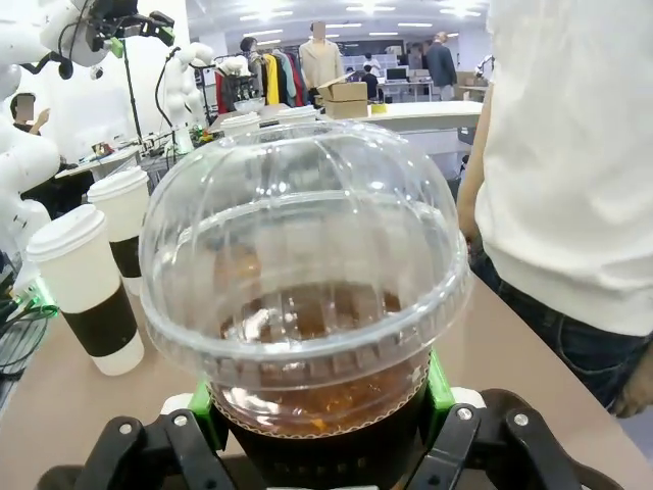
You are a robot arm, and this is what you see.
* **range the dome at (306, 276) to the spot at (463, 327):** 314 millimetres
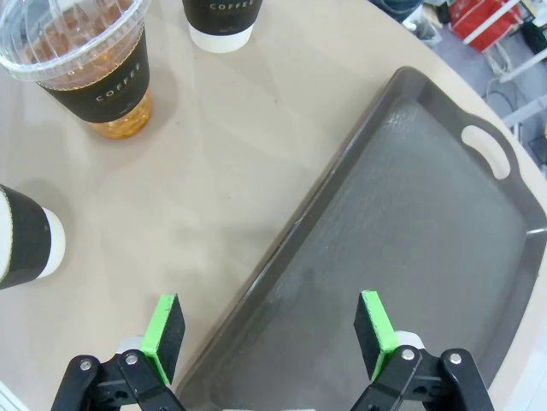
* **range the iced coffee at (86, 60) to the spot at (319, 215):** 205 millimetres
